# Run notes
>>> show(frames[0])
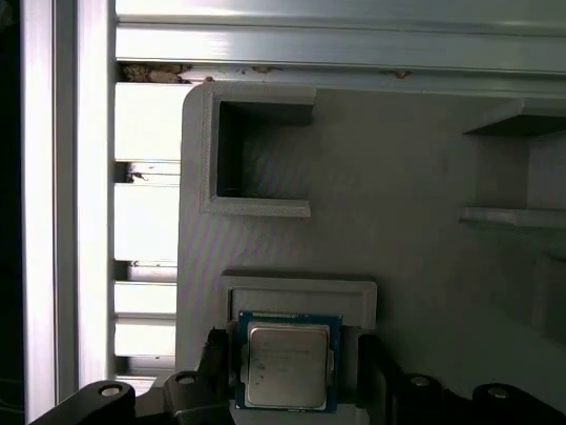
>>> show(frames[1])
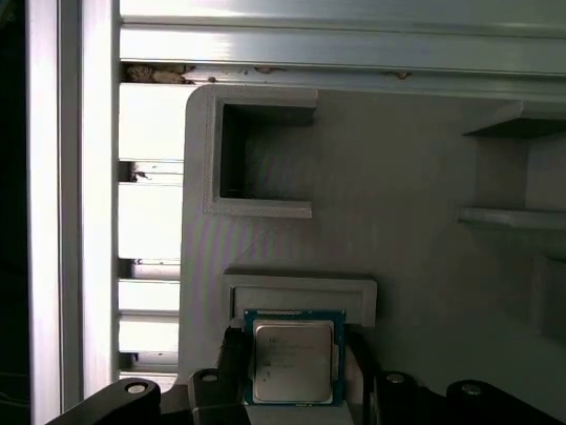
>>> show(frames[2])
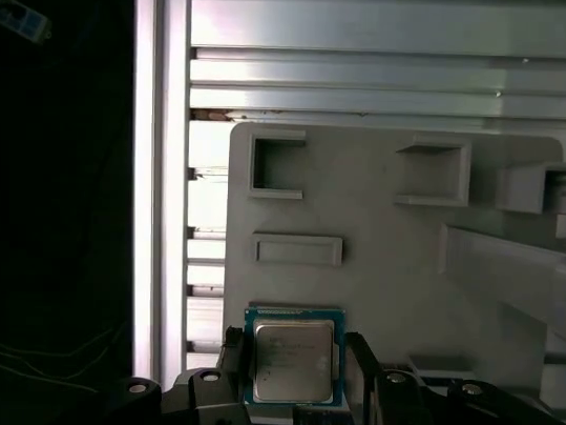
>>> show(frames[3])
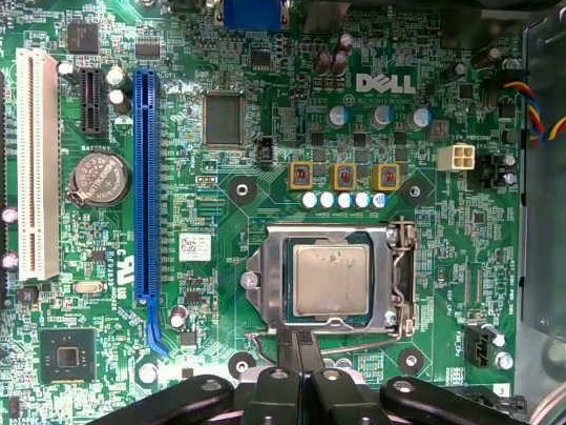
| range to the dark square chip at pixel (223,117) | 17.4 centimetres |
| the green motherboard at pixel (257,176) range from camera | 17.7 centimetres |
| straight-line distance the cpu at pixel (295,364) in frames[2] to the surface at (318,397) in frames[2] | 1.5 centimetres |
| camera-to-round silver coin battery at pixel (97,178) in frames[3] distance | 16.4 centimetres |
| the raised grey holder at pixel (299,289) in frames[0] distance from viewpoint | 15.2 centimetres |
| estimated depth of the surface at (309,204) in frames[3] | 17.2 centimetres |
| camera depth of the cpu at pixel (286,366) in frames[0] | 15.0 centimetres |
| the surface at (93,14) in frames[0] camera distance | 16.3 centimetres |
